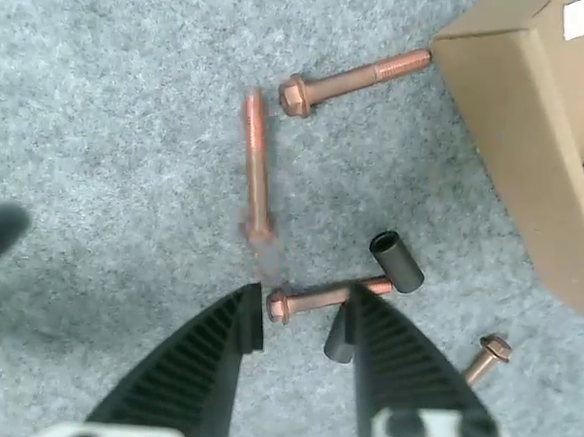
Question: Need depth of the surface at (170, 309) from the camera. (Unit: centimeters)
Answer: 23.8 cm

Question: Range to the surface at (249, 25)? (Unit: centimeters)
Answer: 19.5 cm

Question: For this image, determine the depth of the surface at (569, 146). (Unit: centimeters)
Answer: 17.2 cm

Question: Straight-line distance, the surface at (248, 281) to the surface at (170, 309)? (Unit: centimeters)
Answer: 4.6 cm

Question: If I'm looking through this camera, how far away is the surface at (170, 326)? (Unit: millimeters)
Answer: 242 mm

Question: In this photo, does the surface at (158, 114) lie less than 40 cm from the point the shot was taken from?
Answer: yes

